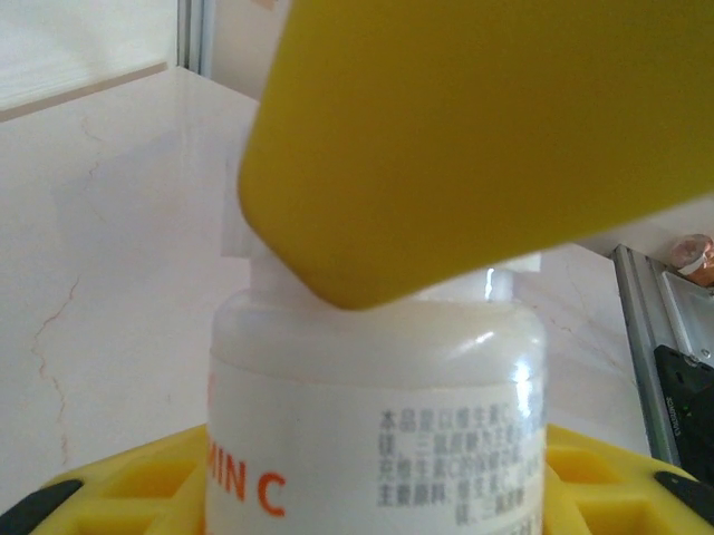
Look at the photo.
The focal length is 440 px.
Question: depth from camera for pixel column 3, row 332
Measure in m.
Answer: 0.294 m

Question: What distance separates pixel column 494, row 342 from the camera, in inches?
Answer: 2.1 in

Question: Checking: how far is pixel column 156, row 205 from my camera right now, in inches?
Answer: 16.8 in

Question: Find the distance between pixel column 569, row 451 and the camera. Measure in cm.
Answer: 7.1 cm

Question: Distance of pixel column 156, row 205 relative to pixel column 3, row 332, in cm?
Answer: 17.5 cm

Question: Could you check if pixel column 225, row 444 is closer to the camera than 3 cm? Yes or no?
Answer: No

